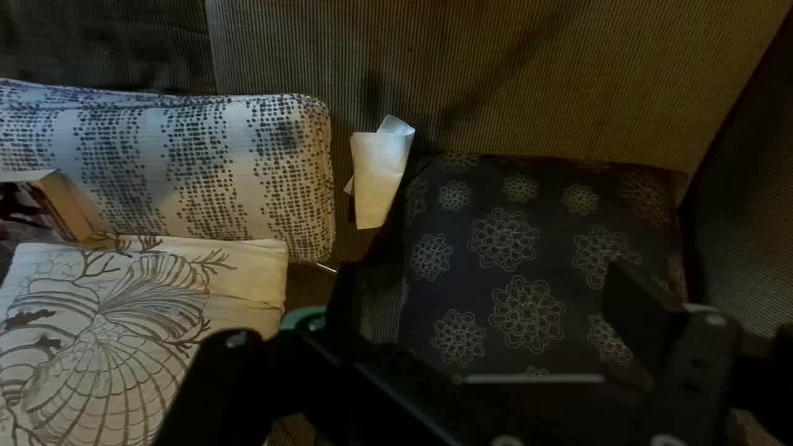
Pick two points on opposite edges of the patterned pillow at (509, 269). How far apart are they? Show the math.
Physical span ≈ 42.0 cm
Edge pixels: (405, 264), (683, 278)
Span in pixels = √((683 - 405)² + (278 - 264)²) = 278 px
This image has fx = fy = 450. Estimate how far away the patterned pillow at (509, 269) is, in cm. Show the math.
Distance = focal length × physical span / span in pixels = 450 × 42.0 / 278 = 68.0 cm
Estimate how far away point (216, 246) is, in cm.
68.3
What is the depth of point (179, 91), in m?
0.763
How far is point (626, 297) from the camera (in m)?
0.145
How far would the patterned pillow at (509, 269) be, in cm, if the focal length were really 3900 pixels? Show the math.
Distance = focal length × physical span / span in pixels = 3900 × 42.0 / 278 = 589.2 cm
